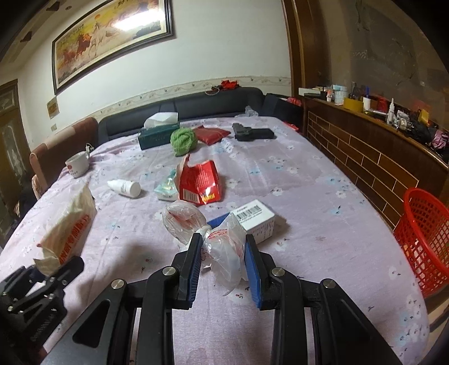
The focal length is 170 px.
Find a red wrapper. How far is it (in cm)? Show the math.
Position in the image: (201, 182)
Edges: (175, 182), (218, 176)
Span in pixels = sqrt((218 - 175)**2 + (182 - 176)**2) = 43 px
True span ~ 6.9 cm
Depth = focal length * true span / span in pixels = 170 * 6.9 / 43 = 27.3 cm
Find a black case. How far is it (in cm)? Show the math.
Position in the image: (252, 131)
Edges: (233, 131), (274, 138)
Span in pixels = sqrt((274 - 233)**2 + (138 - 131)**2) = 42 px
True span ~ 12.2 cm
Depth = focal length * true span / span in pixels = 170 * 12.2 / 42 = 49.4 cm
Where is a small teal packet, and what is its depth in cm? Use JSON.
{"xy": [166, 188], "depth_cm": 27.2}
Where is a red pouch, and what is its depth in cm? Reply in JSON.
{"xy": [210, 134], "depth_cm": 49.4}
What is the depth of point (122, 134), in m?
1.474
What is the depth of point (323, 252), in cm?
16.5
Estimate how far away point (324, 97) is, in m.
0.786
